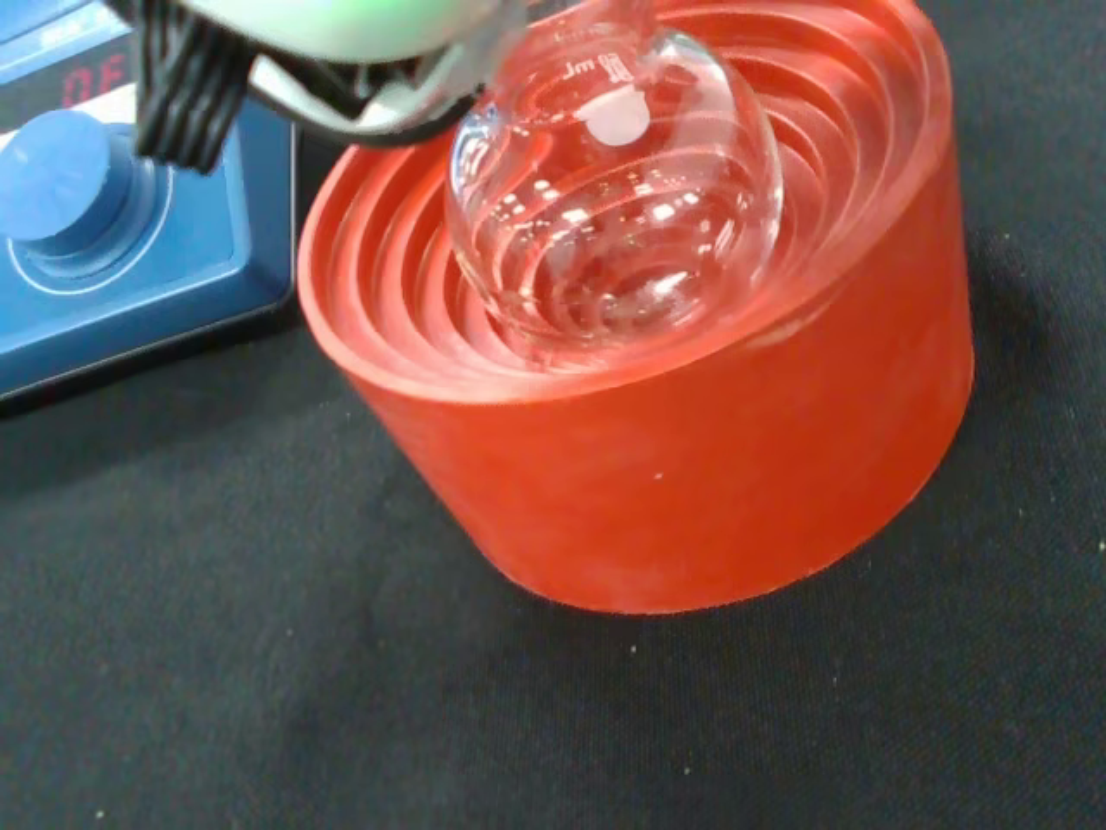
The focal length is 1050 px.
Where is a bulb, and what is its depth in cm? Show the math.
Pixel: (616, 182)
Opposite edges: (447, 216), (773, 134)
Span in pixels = sqrt((773 - 447)^2 + (216 - 134)^2) = 336 px
Physical span: about 4.8 cm
Depth = focal length * physical span / span in pixels = 1050 * 4.8 / 336 = 15.0 cm
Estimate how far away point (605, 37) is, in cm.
14.4
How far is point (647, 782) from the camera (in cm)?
14.0
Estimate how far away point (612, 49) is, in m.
0.144
